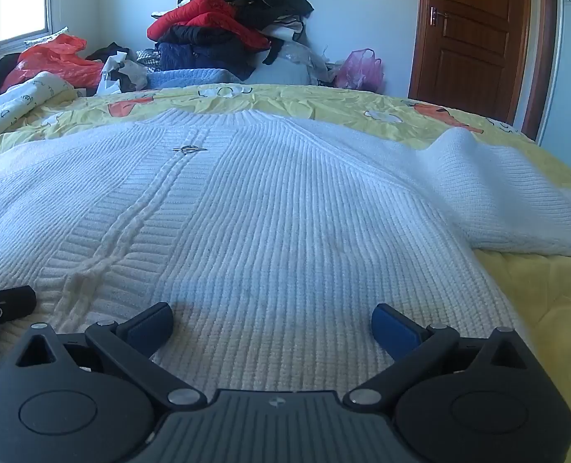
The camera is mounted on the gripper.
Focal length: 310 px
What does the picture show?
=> A pale ribbed garment is spread out on a yellow patterned sheet in front of a black gripper, with piles of clothes and bags and a brown door behind.
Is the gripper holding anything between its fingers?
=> No, nothing is gripped
depth from camera for the sweater at (280,215)
Use cm. Just the number.
=> 20.2
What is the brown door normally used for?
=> Entering or leaving a room
